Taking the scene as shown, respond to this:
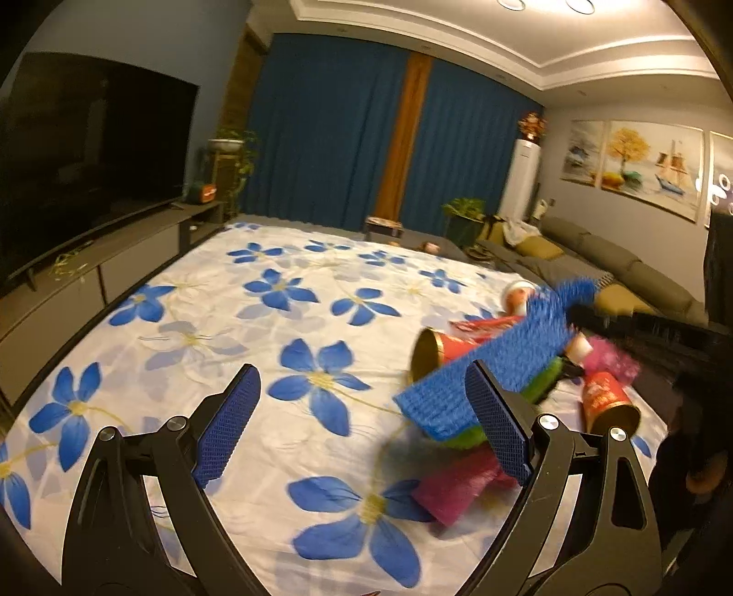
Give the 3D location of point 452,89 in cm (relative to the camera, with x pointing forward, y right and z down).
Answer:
(262.6, 110.0, -248.1)

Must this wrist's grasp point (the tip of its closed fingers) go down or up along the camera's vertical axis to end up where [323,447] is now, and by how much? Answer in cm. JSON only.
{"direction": "down", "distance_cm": 7.7}

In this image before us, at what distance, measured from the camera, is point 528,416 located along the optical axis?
0.235 ft

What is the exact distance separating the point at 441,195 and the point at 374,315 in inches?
127.44

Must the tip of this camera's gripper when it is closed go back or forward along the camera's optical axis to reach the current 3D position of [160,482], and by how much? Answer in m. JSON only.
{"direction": "back", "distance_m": 0.089}

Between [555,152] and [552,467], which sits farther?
[555,152]

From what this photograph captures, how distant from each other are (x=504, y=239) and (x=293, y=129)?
2663 mm

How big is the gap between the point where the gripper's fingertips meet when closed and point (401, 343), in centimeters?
19.6

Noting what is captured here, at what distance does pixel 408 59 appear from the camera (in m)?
2.462

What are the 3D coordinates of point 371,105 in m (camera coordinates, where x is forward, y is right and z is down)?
(2.724, 0.096, -2.160)

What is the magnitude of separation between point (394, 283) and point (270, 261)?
215 millimetres

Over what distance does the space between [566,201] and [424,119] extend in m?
1.912

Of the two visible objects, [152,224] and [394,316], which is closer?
[394,316]

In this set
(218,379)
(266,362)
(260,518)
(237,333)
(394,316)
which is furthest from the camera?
(394,316)

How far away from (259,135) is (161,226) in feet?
7.193

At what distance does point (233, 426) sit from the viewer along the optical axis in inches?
3.19

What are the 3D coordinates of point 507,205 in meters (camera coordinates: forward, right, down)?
(3.053, 1.817, -1.083)

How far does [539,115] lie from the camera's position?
8.808 feet

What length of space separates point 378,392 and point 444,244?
1.381 m

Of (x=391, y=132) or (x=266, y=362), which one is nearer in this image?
(x=266, y=362)

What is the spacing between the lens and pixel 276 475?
0.482 feet

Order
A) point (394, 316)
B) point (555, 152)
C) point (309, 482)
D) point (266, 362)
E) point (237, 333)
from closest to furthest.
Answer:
point (309, 482), point (266, 362), point (237, 333), point (394, 316), point (555, 152)

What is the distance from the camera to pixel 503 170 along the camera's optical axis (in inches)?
120.41

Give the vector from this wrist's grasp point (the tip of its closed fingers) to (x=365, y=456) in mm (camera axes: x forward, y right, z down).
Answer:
(46, 2, 84)

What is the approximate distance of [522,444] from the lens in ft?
0.202

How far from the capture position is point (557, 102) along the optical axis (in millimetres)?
2272

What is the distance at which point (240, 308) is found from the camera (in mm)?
308
